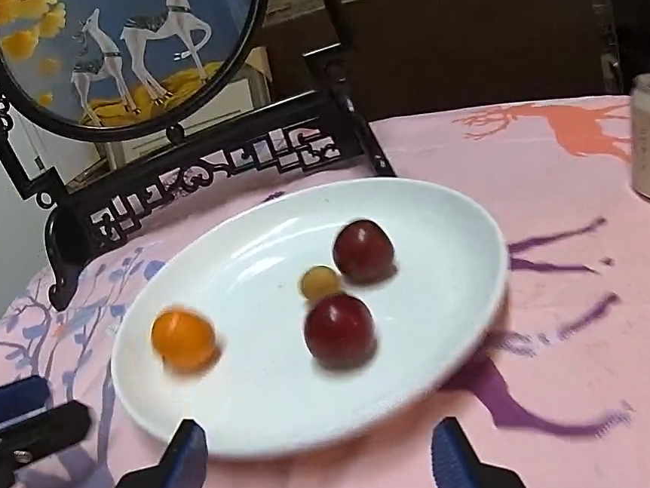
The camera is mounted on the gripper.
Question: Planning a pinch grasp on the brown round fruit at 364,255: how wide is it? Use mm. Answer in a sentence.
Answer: The breadth of the brown round fruit at 364,255 is about 37 millimeters.

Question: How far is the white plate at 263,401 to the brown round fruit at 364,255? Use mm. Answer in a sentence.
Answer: The distance from the white plate at 263,401 to the brown round fruit at 364,255 is 108 millimeters.

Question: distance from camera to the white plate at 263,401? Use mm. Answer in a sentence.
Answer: The white plate at 263,401 lies at roughly 254 millimeters from the camera.

